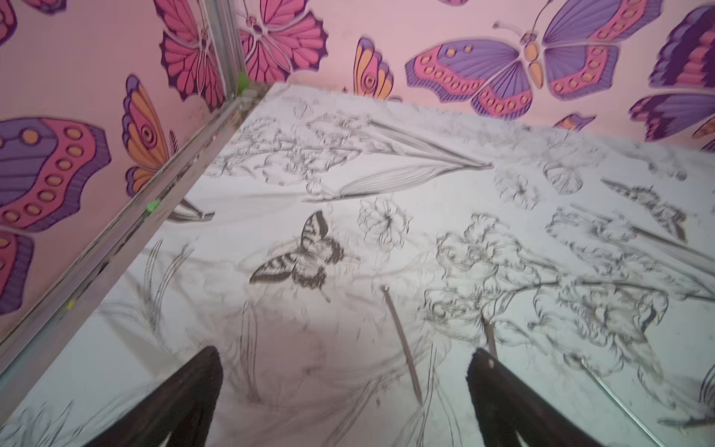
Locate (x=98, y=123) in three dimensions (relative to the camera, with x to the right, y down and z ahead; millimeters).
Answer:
(-250, -90, 253)

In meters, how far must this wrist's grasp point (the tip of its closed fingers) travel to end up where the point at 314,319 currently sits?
0.10

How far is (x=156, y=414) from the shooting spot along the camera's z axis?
70mm

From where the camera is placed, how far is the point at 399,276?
0.22 meters

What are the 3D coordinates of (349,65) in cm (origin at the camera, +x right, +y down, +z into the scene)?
(0.7, -24.3, 42.7)

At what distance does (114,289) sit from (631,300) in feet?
1.40

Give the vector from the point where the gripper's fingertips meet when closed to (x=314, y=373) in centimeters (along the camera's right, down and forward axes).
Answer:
(-2.1, 4.5, 7.1)

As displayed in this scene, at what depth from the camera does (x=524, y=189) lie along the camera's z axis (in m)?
0.30

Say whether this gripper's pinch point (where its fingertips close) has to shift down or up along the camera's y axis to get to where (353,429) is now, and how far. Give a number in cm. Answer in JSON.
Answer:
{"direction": "down", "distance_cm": 6.7}

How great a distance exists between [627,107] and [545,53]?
0.567 ft

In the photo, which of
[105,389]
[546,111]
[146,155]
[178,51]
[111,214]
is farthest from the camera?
[546,111]

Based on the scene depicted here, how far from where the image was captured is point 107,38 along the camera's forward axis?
0.817 ft

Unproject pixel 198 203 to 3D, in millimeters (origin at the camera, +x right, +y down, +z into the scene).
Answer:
(-145, -14, 249)

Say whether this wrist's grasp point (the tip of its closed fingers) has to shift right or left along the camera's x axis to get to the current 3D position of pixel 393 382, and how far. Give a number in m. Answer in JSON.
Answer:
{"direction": "right", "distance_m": 0.031}

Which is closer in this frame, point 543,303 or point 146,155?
point 543,303

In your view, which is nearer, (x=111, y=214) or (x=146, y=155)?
(x=111, y=214)

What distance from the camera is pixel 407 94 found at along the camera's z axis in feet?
1.46

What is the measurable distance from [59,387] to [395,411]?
0.20 m

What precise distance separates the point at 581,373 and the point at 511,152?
0.26 meters

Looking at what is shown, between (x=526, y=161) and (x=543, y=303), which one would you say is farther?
(x=526, y=161)

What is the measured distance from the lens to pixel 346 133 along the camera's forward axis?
1.142 feet

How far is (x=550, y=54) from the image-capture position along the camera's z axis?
37.4cm

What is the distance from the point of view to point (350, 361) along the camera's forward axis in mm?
172

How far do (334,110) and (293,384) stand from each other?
34.2 centimetres

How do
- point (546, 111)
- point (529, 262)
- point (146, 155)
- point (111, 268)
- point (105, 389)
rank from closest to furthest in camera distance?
point (105, 389) < point (111, 268) < point (529, 262) < point (146, 155) < point (546, 111)

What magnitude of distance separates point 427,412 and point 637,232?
305mm

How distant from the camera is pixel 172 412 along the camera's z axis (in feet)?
0.24
